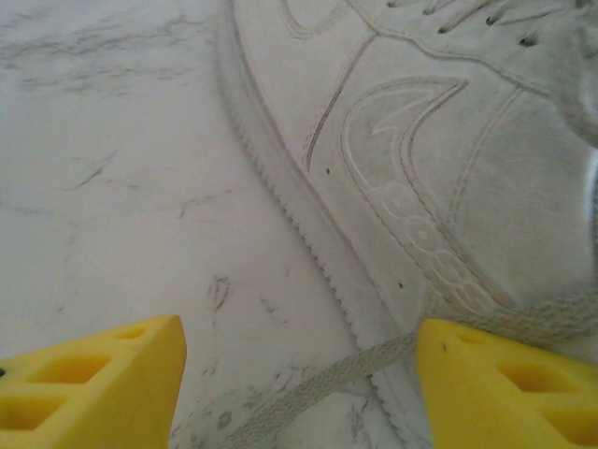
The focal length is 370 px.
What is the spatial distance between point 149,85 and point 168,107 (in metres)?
0.015

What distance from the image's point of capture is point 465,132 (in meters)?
0.086

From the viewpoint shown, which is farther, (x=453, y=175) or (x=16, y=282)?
(x=16, y=282)

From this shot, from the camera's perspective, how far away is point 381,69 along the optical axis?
0.109 metres

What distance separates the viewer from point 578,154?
0.069 m

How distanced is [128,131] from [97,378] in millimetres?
123

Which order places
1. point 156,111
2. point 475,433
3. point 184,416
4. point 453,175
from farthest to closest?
point 156,111 > point 184,416 > point 453,175 > point 475,433

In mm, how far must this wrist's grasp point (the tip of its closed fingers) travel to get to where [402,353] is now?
37

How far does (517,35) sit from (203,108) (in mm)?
130

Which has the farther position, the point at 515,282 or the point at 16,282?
the point at 16,282

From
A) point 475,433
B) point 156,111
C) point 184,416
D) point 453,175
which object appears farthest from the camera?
point 156,111

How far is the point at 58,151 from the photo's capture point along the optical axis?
0.150 metres

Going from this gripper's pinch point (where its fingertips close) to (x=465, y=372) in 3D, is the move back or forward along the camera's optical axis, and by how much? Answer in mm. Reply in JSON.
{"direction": "back", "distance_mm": 26}

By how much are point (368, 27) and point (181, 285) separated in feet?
0.365

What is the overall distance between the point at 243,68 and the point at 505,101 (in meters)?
0.108

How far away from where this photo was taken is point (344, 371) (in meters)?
0.131

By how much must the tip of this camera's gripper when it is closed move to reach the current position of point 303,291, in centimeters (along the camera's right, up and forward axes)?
(0.1, 0.2, 5.2)

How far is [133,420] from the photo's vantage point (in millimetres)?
69

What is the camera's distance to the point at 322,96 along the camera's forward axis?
4.89 inches

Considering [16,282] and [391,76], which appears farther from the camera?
[16,282]

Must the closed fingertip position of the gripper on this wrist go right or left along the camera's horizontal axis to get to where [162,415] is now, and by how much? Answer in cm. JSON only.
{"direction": "left", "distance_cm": 3.2}

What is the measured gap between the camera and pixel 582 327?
6.9 centimetres

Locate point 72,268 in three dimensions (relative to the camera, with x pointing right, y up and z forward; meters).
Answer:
(-0.083, -0.017, 0.134)

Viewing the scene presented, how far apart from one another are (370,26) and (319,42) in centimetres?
2.0

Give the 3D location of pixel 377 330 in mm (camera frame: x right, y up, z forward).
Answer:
(28, -38, 128)

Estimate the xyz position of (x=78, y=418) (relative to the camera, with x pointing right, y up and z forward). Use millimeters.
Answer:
(-33, -29, 54)

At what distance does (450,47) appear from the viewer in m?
0.094
